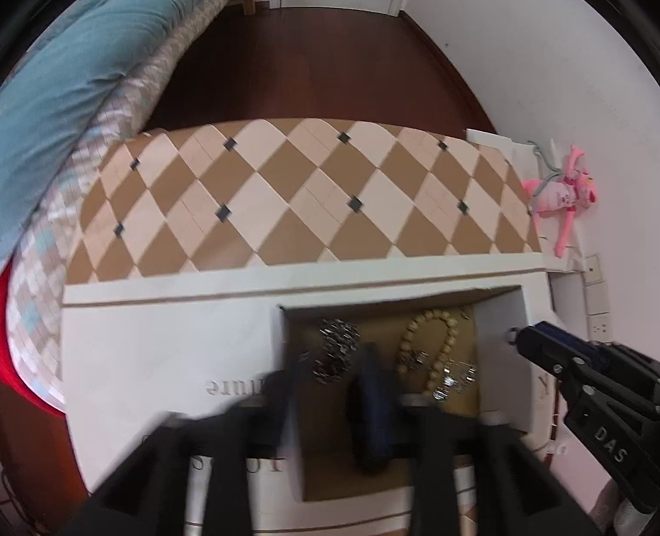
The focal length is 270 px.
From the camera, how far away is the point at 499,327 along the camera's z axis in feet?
0.606

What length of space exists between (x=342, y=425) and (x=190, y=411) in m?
0.127

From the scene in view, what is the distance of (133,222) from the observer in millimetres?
210

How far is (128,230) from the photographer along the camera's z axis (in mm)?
207

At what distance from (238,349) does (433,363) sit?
16.3 cm

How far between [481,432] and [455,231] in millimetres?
220

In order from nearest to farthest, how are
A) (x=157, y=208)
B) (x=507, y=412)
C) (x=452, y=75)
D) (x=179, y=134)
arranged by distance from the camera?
(x=507, y=412) → (x=157, y=208) → (x=179, y=134) → (x=452, y=75)

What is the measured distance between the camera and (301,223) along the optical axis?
0.228 metres

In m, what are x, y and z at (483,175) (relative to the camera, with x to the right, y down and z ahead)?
(0.189, -0.117, 0.274)

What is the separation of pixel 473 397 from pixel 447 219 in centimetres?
17.7

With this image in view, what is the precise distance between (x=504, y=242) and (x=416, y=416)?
0.259 meters

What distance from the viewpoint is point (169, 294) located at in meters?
0.198

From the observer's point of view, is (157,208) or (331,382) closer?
(331,382)

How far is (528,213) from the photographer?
0.887 feet

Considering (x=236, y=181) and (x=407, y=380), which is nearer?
(x=407, y=380)

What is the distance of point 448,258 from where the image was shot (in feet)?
0.774

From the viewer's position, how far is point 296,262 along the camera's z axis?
21.8 centimetres

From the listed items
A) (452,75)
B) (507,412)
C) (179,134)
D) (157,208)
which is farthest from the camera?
(452,75)

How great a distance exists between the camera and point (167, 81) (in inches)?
13.89

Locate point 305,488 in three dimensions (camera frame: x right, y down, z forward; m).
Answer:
(-0.015, 0.136, 0.122)

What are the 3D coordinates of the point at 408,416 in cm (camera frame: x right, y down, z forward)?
(2.5, 4.6, 7.1)

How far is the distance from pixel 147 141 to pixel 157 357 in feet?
0.807

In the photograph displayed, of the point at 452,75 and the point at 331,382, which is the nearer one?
the point at 331,382
